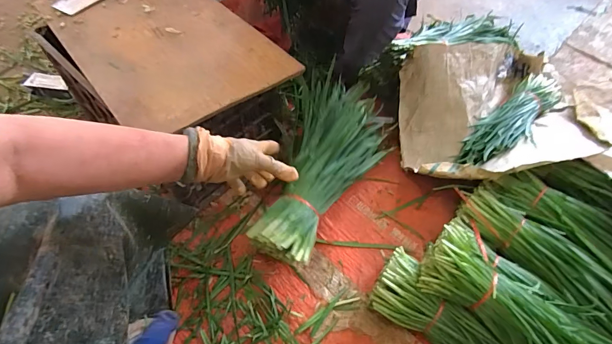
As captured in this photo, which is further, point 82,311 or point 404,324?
point 404,324

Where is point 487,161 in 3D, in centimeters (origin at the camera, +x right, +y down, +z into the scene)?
(44.1, -2.6, 82.5)

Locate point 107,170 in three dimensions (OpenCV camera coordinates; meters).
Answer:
(-0.196, -0.002, 0.354)

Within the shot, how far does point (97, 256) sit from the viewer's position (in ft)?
1.46

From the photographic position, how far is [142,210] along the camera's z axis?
56.8 cm

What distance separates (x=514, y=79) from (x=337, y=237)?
0.79 m

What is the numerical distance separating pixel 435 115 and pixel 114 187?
2.482 ft

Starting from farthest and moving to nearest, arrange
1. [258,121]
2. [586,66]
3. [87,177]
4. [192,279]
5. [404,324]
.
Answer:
[586,66]
[258,121]
[192,279]
[404,324]
[87,177]

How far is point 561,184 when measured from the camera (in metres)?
0.84

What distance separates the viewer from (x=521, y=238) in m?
0.73

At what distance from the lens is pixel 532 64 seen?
1.04 metres

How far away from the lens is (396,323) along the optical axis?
682mm

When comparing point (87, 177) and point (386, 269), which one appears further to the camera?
point (386, 269)

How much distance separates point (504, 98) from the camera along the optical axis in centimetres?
104.4

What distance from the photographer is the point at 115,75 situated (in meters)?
0.68

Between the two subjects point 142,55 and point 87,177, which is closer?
point 87,177

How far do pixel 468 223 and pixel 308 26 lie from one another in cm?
70.3

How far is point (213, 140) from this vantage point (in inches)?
16.87

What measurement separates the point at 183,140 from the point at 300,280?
0.45 m

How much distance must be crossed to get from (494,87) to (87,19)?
105.2 centimetres

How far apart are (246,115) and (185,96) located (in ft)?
0.54

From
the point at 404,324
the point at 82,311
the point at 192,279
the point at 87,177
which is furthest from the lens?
the point at 192,279

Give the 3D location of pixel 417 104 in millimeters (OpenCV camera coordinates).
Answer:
(288, -173, 879)
